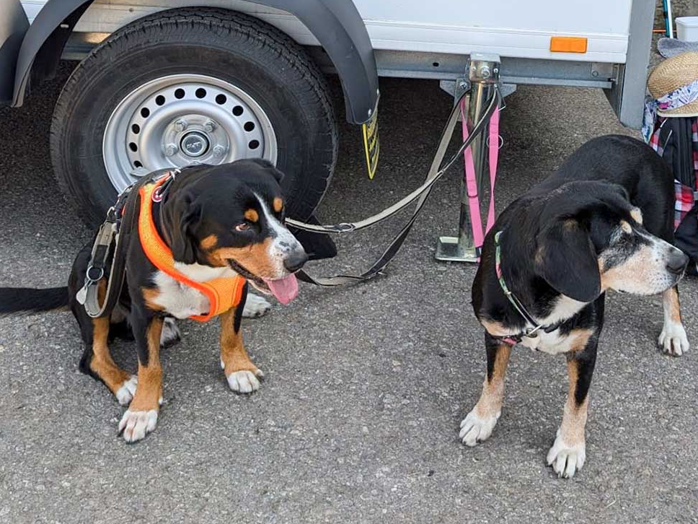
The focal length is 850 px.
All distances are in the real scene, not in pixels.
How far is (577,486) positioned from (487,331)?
575 mm

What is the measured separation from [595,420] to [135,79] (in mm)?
2322

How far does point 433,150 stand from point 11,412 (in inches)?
123

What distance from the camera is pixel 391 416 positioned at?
10.0 feet

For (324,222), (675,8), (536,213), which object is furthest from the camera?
(675,8)

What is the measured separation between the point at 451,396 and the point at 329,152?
4.15ft

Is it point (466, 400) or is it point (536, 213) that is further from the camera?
point (466, 400)

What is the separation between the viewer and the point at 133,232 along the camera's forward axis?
2.83 metres

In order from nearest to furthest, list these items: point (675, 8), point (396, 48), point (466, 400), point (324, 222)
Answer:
point (466, 400), point (396, 48), point (324, 222), point (675, 8)

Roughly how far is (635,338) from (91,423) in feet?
7.15

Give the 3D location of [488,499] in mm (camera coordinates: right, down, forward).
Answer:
(443, 752, 2694)

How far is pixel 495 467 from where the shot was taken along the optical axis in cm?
283

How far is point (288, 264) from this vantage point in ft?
8.53

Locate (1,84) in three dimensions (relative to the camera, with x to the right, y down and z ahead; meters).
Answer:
(-1.47, -0.75, 3.60)

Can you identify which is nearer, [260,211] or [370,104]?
[260,211]

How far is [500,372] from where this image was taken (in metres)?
2.86

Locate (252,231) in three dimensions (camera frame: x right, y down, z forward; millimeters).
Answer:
(-293, -93, 2574)

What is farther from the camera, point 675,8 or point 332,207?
point 675,8

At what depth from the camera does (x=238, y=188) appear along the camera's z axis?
8.34 feet

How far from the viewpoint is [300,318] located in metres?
3.63

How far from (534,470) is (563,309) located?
0.59 m

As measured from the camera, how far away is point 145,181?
2.95 m

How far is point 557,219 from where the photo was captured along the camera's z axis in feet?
7.73
